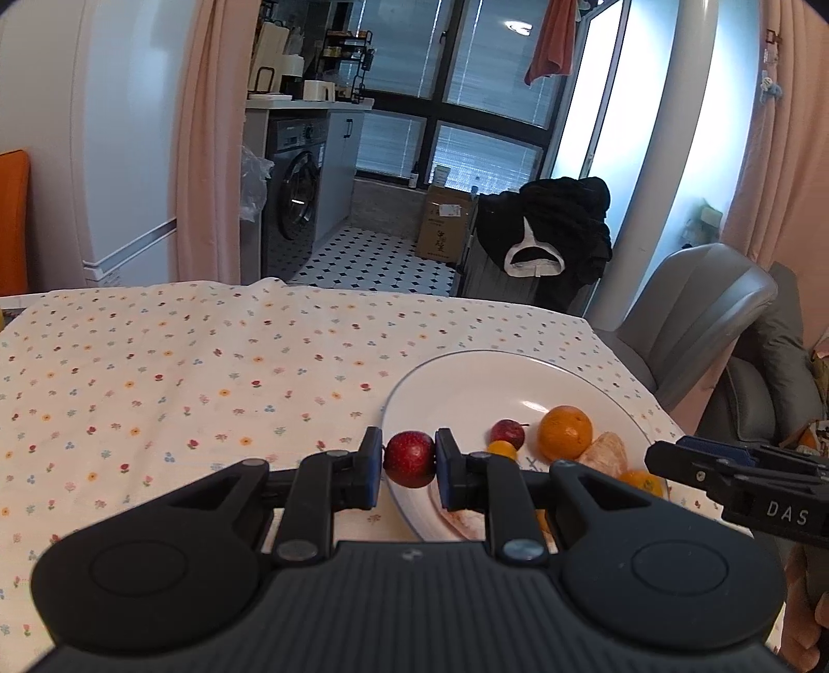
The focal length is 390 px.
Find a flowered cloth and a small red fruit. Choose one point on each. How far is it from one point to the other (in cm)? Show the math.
Flowered cloth: at (182, 373), depth ≈ 26.4 cm
Small red fruit: at (410, 459), depth ≈ 12.7 cm
Gap across the image ≈ 18.0 cm
Depth gap = 26.4 − 12.7 = 13.7 cm
Total distance = √(gap across the image² + depth gap²) = √(18.0² + 13.7²) = 22.6 cm
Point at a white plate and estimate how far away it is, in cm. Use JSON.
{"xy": [441, 383], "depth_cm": 26.8}
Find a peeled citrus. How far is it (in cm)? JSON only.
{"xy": [604, 461], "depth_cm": 23.6}
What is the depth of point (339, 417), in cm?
27.1
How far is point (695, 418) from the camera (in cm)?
100.4
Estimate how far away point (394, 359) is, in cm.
34.1
